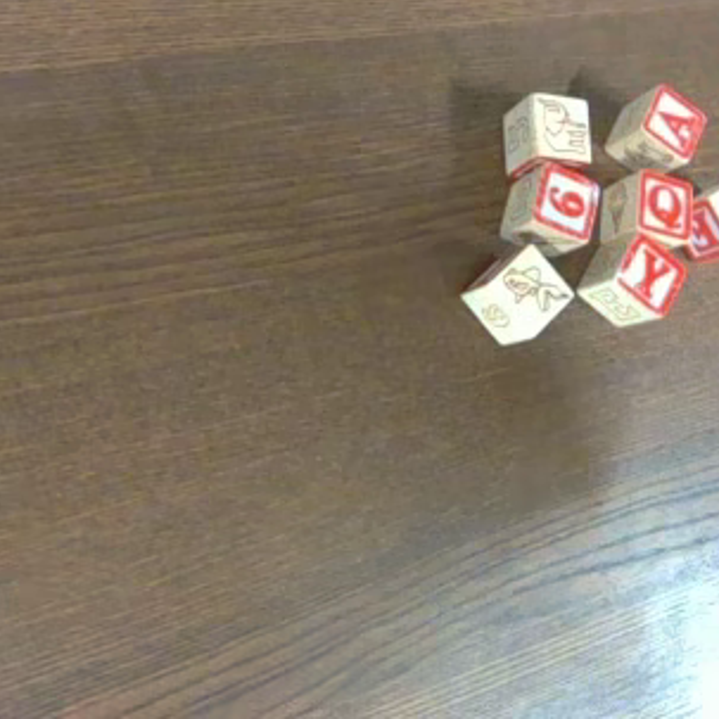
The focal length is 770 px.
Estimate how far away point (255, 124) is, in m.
0.341
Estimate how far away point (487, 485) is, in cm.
34.1
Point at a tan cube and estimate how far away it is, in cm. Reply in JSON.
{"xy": [658, 126], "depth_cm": 36.9}
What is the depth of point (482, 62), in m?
0.385
